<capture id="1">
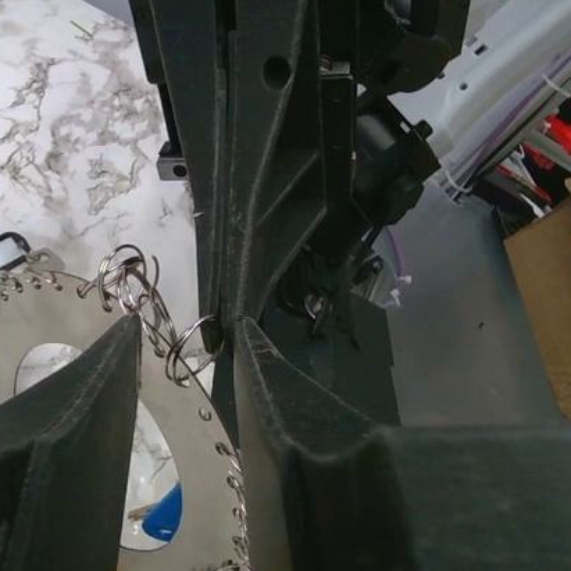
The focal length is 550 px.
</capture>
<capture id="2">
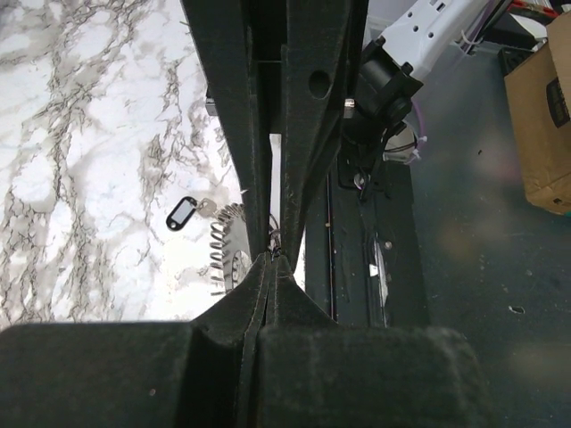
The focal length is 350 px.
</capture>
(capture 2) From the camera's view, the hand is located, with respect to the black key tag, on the right.
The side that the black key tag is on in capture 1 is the left.
